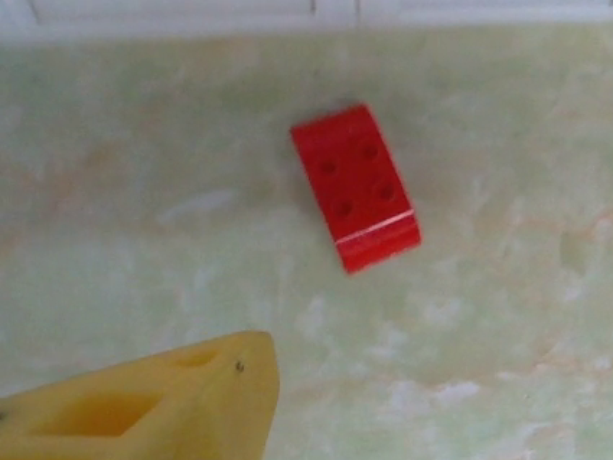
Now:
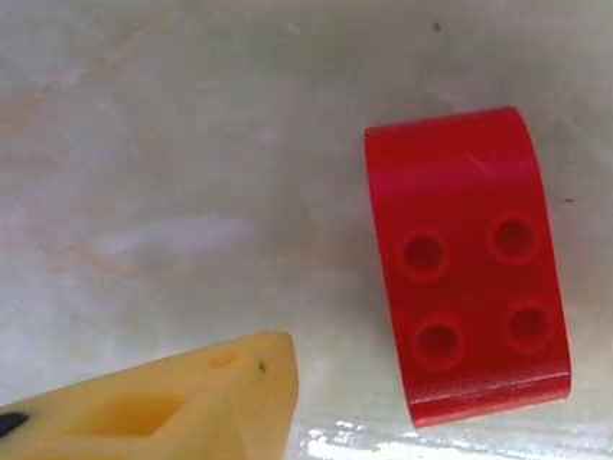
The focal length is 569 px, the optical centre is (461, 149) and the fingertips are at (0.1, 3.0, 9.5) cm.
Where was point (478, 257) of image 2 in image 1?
[354, 164]
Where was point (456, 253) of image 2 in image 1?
[343, 164]
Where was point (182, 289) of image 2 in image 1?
[205, 234]
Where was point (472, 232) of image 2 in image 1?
[349, 154]
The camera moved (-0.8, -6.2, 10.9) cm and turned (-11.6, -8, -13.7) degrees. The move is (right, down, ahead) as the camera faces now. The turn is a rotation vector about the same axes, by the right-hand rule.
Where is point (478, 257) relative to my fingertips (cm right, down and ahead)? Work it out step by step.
Same point in image 1: (354, 164)
Lens distortion: small
With the camera's turn undone = (354, 164) rotated by (11.6, 8, 13.7) degrees = (446, 33)
Shift in y = 33 − 257 = -224 px
Pixels from centre = 33 − 149 = -116 px
Depth = (focal length × move down − pixels from centre × move ahead) ÷ shift = (569 × (-6.2) − (-116) × 10.9) ÷ (-224) = (-3527.8 − (-1264.4)) ÷ (-224) = -2263.4 ÷ (-224) = 10.1 cm
Right of the camera = (x − centre x) × depth ÷ focal length = (478 − 461) × 10.1 ÷ 569 = 0.3 cm
Down from the camera = (y − centre y) × depth ÷ focal length = (257 − 149) × 10.1 ÷ 569 = 1.9 cm
Offset = (right, down, depth) − fingertips = (0.3, 1.9, 10.1) − (0.1, 3.0, 9.5) = (0.2, -1.1, 0.6) cm
Between the fingers? maybe
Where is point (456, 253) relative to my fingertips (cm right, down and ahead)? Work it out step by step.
Same point in image 1: (343, 164)
Lens distortion: small
With the camera's turn undone = (343, 164) rotated by (11.6, 8, 13.7) degrees = (436, 30)
Shift in y = 30 − 253 = -223 px
Pixels from centre = 30 − 149 = -119 px
Depth = (focal length × move down − pixels from centre × move ahead) ÷ shift = (569 × (-6.2) − (-119) × 10.9) ÷ (-223) = (-3527.8 − (-1297.1)) ÷ (-223) = -2230.7 ÷ (-223) = 10.0 cm
Right of the camera = (x − centre x) × depth ÷ focal length = (456 − 461) × 10.0 ÷ 569 = -0.1 cm
Down from the camera = (y − centre y) × depth ÷ focal length = (253 − 149) × 10.0 ÷ 569 = 1.8 cm
Offset = (right, down, depth) − fingertips = (-0.1, 1.8, 10.0) − (0.1, 3.0, 9.5) = (-0.2, -1.2, 0.5) cm
Between the fingers? maybe
